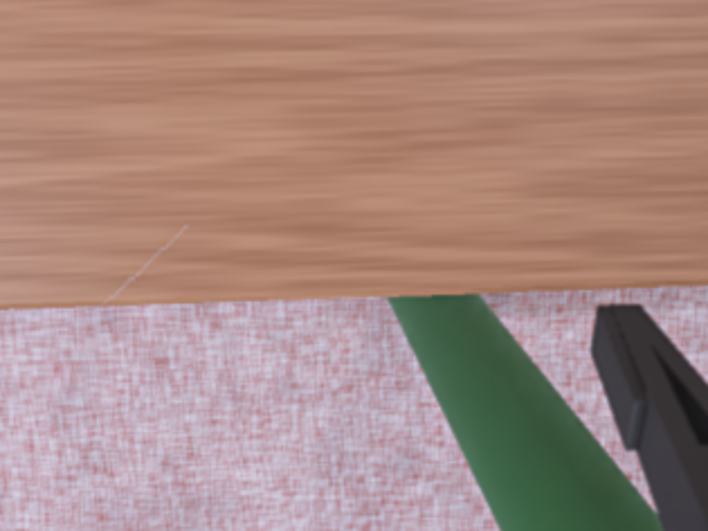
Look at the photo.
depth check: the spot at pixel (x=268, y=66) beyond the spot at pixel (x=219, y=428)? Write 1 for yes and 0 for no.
0
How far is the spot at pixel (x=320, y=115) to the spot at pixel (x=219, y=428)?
The distance from the spot at pixel (x=320, y=115) to the spot at pixel (x=219, y=428) is 1001mm.
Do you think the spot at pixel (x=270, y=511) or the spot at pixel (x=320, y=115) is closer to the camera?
Measured from the camera, the closer of the spot at pixel (x=270, y=511) and the spot at pixel (x=320, y=115) is the spot at pixel (x=320, y=115).
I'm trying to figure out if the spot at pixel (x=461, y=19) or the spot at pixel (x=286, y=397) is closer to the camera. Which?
In the depth comparison of the spot at pixel (x=461, y=19) and the spot at pixel (x=286, y=397), the closer one is the spot at pixel (x=461, y=19).
